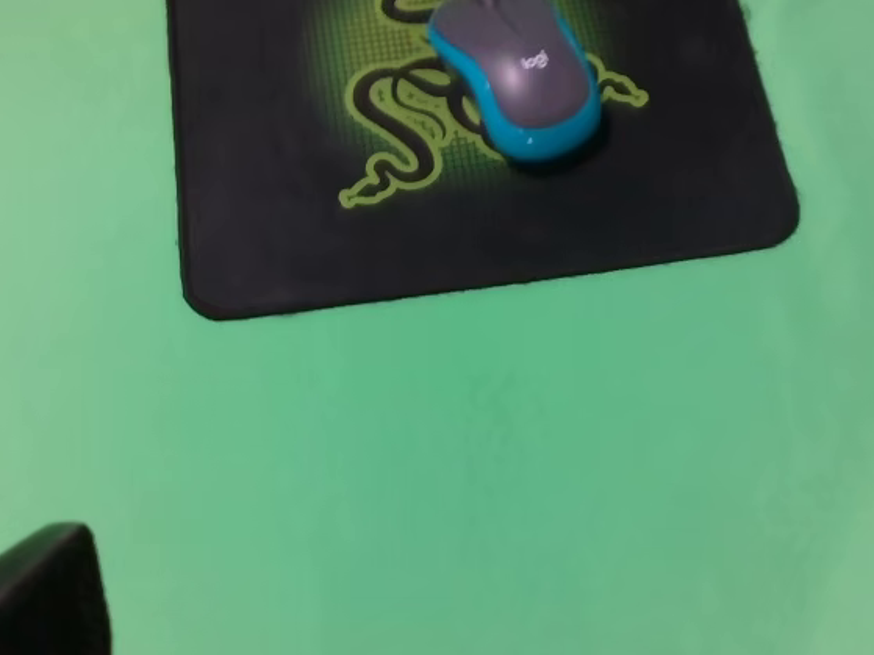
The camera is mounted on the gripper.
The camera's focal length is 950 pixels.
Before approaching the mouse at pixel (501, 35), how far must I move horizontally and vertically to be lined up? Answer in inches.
0.7 in to the right / 1.5 in up
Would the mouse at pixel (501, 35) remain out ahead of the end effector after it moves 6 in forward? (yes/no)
Yes
